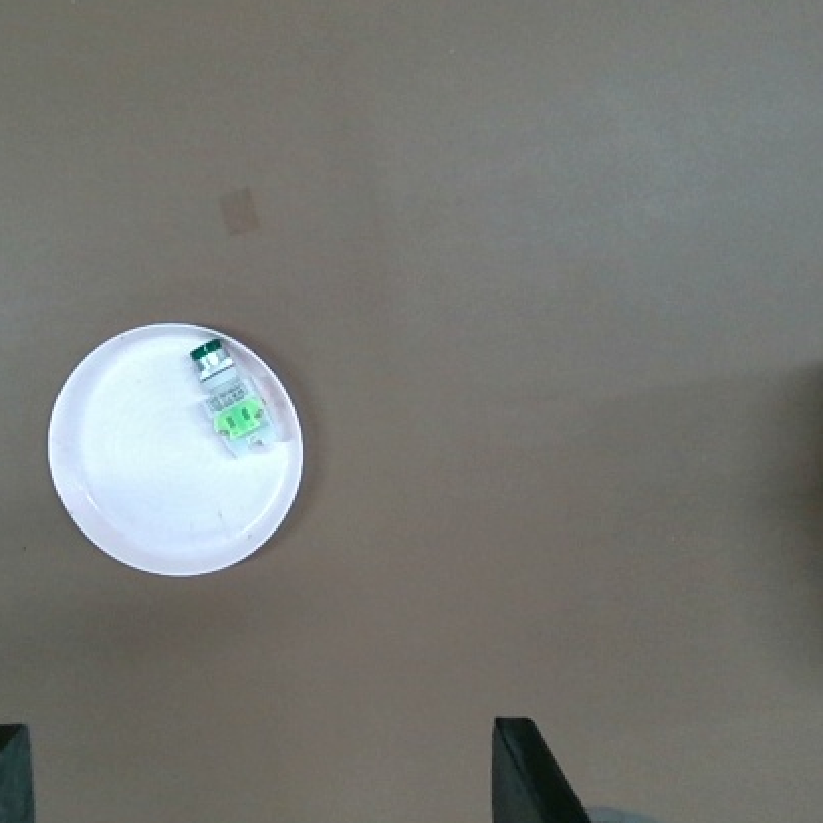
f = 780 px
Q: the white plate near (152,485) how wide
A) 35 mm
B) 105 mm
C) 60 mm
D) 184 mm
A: D
